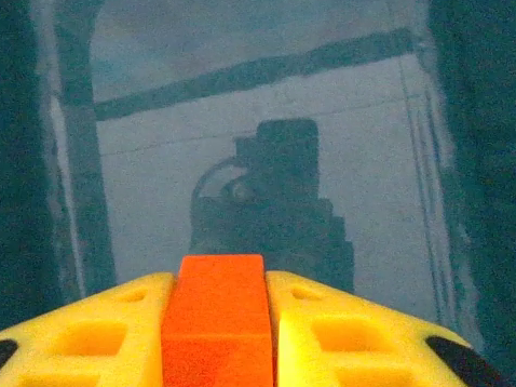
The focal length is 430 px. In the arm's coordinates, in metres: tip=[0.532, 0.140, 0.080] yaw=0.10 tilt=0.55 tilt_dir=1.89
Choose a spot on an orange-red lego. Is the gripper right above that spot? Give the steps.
Orange-red lego: at (218, 332)
Spot straight below the gripper: (218, 294)
Gap right in the picture ≈ 0.003 m
Gap up in the picture ≈ 0.000 m
Picture right, in the arm's axes = (cos(yaw), sin(yaw)) = (cos(0.10), sin(0.10)) = (0.995, 0.100)
Picture up, in the arm's axes = (-sin(yaw), cos(yaw)) = (-0.100, 0.995)
Move = gap right * picture right + gap up * picture up = 0.003 * (0.995, 0.100) + 0.000 * (-0.100, 0.995) = (0.003, 0.000) m
Target = tip + move = (0.532, 0.140) + (0.003, 0.000) = (0.535, 0.140) m
Length of the move = sqrt(0.003^2 + 0.000^2) = 0.003 m
Lined up (within 0.02 m)? 0.003 < 0.02, so yes
